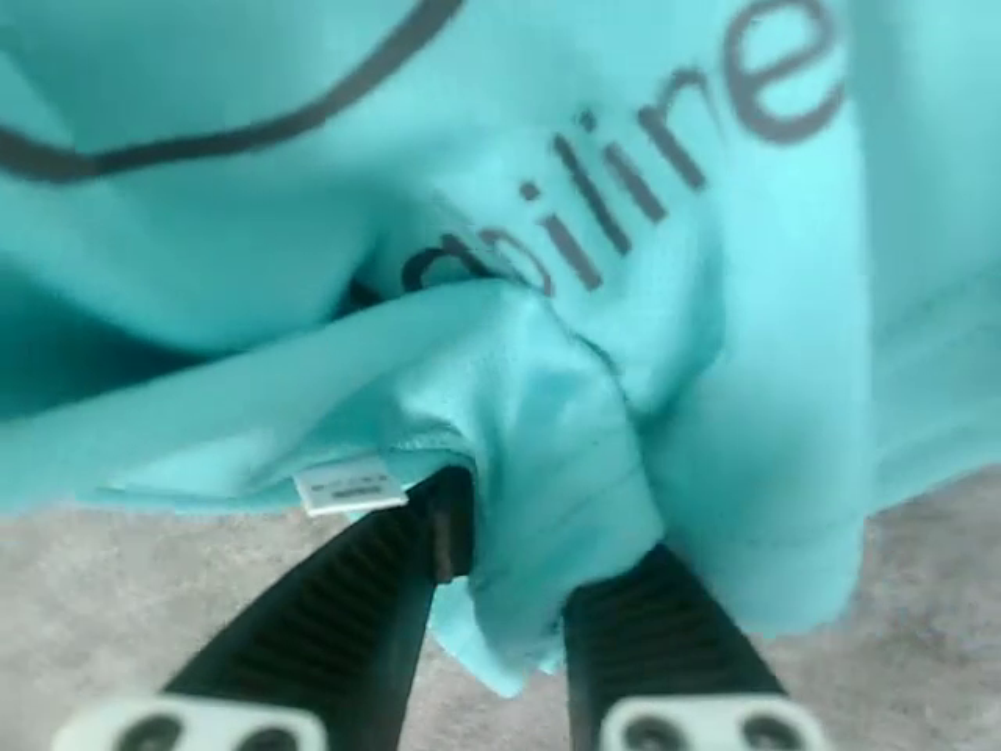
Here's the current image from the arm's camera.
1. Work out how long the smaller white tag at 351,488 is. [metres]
close to 0.015 m
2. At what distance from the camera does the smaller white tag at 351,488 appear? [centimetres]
10.8 cm from the camera.
